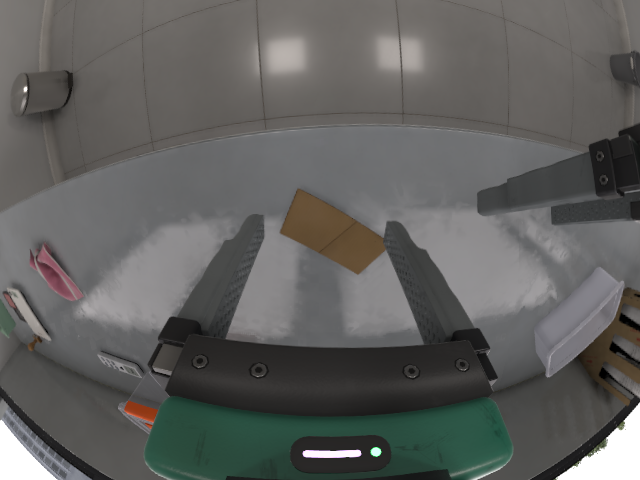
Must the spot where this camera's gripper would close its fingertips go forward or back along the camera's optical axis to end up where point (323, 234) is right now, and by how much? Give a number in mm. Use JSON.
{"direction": "forward", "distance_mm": 123}

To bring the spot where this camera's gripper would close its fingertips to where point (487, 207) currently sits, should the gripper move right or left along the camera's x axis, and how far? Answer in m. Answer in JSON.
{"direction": "right", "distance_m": 0.106}

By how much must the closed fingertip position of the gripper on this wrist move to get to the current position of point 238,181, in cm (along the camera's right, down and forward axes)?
(-9.3, -5.6, 9.5)

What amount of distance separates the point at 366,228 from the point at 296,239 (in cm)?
8.2

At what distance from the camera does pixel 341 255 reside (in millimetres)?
304

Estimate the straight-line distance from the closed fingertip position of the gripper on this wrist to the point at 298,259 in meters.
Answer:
0.15

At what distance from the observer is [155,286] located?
0.34m

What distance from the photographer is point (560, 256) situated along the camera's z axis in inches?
12.30

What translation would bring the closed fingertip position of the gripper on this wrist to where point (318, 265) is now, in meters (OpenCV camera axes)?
(-0.005, 0.039, 0.146)

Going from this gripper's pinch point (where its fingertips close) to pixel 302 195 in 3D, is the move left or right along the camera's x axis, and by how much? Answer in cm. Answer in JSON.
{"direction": "left", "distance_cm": 2.2}

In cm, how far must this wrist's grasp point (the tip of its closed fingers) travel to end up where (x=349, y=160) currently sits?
11.6

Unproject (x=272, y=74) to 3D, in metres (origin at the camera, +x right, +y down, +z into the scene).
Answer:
(-0.200, -0.699, 0.901)

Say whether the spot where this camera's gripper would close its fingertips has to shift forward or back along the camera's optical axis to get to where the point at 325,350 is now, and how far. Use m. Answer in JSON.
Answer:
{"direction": "back", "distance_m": 0.108}

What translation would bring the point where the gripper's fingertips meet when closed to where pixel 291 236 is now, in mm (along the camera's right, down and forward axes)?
(-36, 3, 124)

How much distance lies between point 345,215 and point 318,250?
0.05m

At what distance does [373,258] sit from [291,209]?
116mm

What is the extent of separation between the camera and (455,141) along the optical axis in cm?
23.9

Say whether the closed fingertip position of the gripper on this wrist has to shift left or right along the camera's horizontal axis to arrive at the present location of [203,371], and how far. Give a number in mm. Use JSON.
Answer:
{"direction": "left", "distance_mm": 31}

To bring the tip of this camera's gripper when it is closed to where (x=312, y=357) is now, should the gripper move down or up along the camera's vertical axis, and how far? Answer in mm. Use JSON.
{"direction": "down", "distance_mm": 36}

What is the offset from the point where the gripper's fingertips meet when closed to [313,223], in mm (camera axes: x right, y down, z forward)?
(-11, -11, 116)
